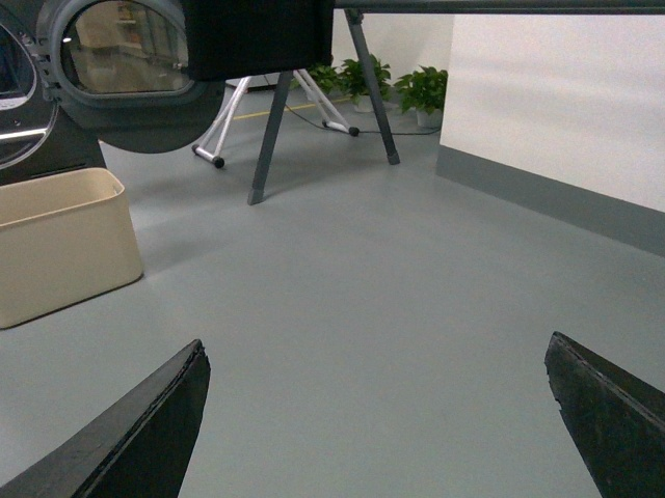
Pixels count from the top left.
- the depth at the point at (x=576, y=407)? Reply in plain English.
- That's 8.8 cm.
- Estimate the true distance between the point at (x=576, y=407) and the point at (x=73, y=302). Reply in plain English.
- Close to 111.0 cm.
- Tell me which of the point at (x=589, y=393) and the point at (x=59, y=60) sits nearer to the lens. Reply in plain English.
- The point at (x=589, y=393) is nearer the lens.
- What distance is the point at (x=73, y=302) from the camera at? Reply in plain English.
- Its depth is about 97.1 cm.
